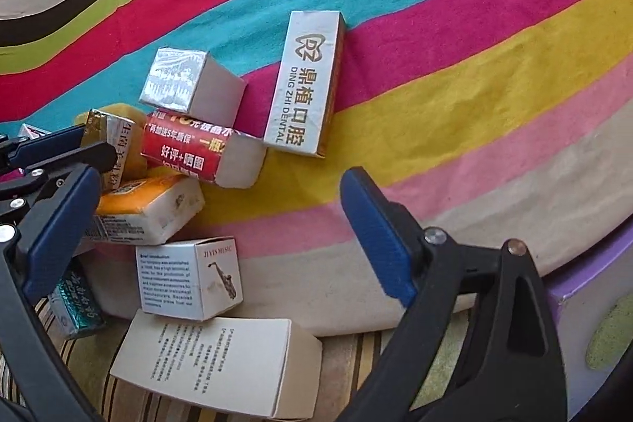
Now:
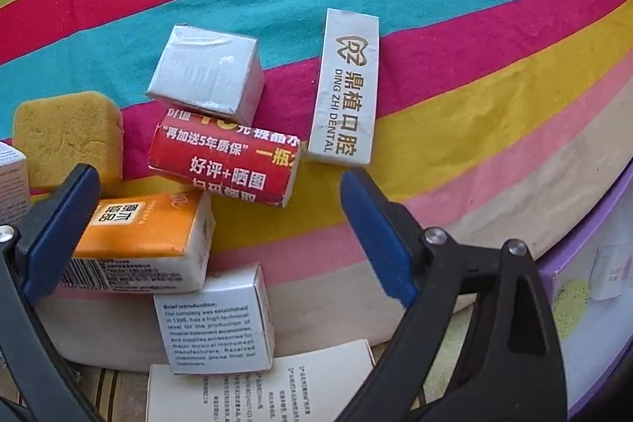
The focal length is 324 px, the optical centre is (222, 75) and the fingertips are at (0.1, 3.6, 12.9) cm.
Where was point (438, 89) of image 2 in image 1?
[411, 75]
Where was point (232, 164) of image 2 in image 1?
[184, 150]
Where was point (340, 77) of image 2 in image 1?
[295, 74]
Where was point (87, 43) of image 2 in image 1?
[130, 64]
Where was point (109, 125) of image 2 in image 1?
[133, 127]
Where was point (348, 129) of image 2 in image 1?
[298, 121]
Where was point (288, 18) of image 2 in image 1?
[269, 24]
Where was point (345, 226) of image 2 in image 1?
[310, 213]
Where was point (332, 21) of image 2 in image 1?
[294, 23]
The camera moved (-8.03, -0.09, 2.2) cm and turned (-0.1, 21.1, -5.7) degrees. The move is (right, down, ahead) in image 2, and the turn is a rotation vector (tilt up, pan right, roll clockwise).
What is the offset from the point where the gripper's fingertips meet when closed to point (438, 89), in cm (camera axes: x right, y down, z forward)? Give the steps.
Match in image 1: (411, 75)
Lens distortion: too large to triangulate
Depth by eye: about 14.9 cm
Right of the camera: about 11.9 cm
Down from the camera: about 0.7 cm
Offset = (right, down, depth) - fingertips = (11.9, 0.7, 14.9) - (0.1, 3.6, 12.9) = (11.8, -2.9, 2.0) cm
Is that point where the fingertips would close? no
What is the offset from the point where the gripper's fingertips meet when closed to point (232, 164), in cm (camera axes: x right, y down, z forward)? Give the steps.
Match in image 1: (184, 150)
Lens distortion: small
With the camera's turn undone = (184, 150) rotated by (0.1, -21.1, 5.7) degrees = (43, 148)
Shift in x = 43 - 232 = -189 px
Pixels from centre = 43 - 222 = -179 px
Depth = (focal length * move right - pixels from centre * move ahead) / shift = (324 * (-8.03) - (-179) * 2.2) / (-189) = (-2601.72 - (-393.8)) / (-189) = -2207.92 / (-189) = 11.7 cm
Right of the camera = (x - centre x) * depth / focal length = (232 - 222) * 11.7 / 324 = 0.4 cm
Down from the camera = (y - centre y) * depth / focal length = (164 - 75) * 11.7 / 324 = 3.2 cm
Offset = (right, down, depth) - fingertips = (0.4, 3.2, 11.7) - (0.1, 3.6, 12.9) = (0.3, -0.4, -1.2) cm
Is that point where the fingertips would close? yes
